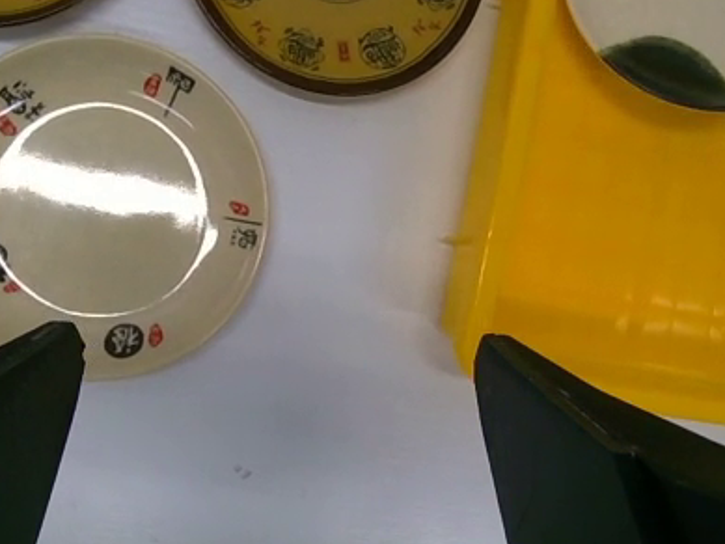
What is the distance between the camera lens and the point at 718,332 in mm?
426

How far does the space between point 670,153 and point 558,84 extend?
0.251 ft

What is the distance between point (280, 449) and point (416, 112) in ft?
0.59

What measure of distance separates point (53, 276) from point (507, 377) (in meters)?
0.26

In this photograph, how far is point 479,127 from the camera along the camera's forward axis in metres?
0.37

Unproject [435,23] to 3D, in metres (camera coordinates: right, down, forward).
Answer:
(0.035, -0.122, 0.362)

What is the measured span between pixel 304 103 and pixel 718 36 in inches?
9.08

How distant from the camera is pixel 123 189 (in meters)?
0.33

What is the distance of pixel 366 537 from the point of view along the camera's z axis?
1.220 feet

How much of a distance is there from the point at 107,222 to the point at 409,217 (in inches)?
5.77

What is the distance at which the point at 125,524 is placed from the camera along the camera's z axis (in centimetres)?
33.7

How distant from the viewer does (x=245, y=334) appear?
349 millimetres

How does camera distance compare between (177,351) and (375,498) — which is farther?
(375,498)

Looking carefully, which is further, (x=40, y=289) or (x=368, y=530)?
(x=368, y=530)

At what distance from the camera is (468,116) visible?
37.8cm

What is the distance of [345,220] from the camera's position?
36.1cm

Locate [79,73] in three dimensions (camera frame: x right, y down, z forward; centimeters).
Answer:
(-12.8, -9.0, 32.0)

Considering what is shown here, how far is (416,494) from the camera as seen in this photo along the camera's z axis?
1.242ft

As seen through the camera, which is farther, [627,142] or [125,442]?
[627,142]

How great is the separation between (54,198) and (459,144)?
0.20 metres

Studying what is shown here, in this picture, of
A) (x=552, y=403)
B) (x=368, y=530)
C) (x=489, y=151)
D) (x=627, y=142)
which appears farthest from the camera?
(x=627, y=142)

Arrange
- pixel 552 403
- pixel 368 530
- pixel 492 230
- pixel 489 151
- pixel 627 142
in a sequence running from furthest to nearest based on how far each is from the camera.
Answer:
1. pixel 627 142
2. pixel 368 530
3. pixel 489 151
4. pixel 492 230
5. pixel 552 403

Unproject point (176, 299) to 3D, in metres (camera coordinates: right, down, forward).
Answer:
(-0.087, 0.013, 0.337)
